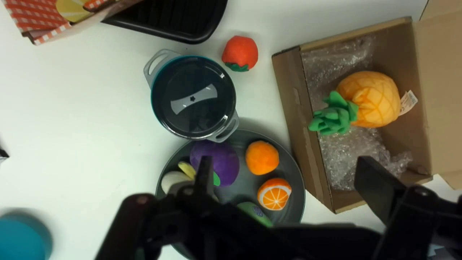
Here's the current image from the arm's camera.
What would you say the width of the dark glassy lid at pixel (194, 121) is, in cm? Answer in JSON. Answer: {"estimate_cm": 11.4}
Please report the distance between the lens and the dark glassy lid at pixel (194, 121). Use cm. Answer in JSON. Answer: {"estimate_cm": 35.8}
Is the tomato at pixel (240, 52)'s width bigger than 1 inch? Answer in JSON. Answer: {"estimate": true}
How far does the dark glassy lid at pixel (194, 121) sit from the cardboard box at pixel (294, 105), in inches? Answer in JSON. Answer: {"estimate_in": 5.9}
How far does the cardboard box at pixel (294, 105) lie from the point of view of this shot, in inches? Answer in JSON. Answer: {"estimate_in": 15.4}
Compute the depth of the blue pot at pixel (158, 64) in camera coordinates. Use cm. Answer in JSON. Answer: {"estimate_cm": 35.3}
